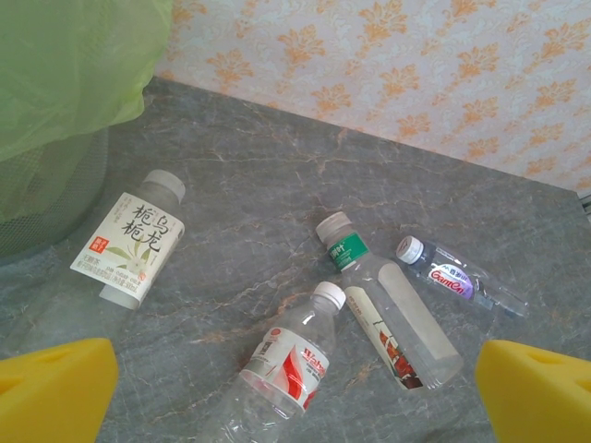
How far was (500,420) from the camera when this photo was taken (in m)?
0.084

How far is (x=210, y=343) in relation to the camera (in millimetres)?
343

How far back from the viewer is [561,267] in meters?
0.610

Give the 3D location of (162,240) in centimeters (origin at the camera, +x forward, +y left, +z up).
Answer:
(31.9, 11.3, -1.6)

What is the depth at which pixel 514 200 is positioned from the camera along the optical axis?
63.7 cm

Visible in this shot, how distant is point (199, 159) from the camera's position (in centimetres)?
42.3

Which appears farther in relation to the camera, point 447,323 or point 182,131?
point 447,323

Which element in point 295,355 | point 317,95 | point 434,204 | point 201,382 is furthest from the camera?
point 434,204

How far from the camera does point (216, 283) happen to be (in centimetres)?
37.0

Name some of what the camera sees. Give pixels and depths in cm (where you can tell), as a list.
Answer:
- small purple-labelled bottle (457, 279): 43.4 cm
- green-banded bottle (388, 319): 36.5 cm
- white-capped clear bottle (286, 365)
- white-labelled bottle (129, 240): 30.5 cm

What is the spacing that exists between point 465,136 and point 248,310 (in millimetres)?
445

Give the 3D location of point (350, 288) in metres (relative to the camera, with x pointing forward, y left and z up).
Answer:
(0.388, -0.063, -0.071)

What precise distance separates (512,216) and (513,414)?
0.632 metres

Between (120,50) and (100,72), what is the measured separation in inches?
0.72

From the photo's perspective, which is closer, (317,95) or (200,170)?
(200,170)

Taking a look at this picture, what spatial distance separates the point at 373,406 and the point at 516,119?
0.463m

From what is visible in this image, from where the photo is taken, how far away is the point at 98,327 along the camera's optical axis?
1.027 feet

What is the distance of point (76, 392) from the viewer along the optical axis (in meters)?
0.079
